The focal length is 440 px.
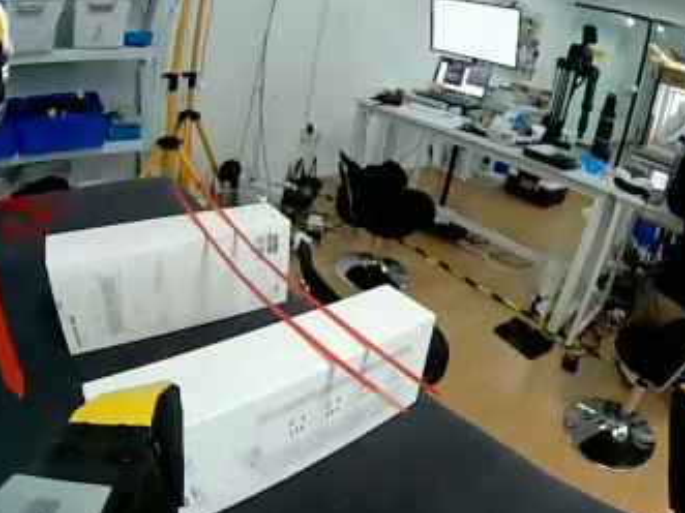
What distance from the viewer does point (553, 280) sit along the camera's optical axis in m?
1.892

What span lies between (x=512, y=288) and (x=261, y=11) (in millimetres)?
2213

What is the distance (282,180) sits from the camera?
3.082 m

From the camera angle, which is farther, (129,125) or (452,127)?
(452,127)

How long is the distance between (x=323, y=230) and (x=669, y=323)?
1.949 metres

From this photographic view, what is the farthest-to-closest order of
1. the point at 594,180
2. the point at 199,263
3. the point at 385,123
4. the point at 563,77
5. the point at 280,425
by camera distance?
the point at 563,77 → the point at 385,123 → the point at 594,180 → the point at 199,263 → the point at 280,425

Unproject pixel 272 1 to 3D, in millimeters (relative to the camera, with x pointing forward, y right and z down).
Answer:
(2375, -507, -1560)

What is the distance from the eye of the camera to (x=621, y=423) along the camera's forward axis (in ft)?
4.150

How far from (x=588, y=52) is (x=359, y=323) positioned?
3.966 m

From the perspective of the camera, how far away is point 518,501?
30.7cm

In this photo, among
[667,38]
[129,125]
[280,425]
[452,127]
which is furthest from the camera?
[667,38]

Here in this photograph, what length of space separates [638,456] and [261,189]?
212.5 cm

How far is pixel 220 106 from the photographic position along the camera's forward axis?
251.8 cm

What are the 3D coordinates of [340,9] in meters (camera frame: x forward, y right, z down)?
(2.702, -0.075, -1.706)

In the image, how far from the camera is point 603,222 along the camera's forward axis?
1548 millimetres

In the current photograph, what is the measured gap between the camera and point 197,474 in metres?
0.252

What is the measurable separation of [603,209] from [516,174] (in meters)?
2.375

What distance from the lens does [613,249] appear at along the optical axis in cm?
187.2

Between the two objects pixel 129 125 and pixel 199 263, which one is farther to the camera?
pixel 129 125

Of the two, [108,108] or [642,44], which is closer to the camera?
[108,108]

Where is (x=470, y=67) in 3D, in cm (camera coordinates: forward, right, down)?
(234.5, 74.2, -112.9)

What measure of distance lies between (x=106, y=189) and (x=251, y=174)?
219.0 centimetres

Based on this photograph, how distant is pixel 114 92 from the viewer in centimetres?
204.1
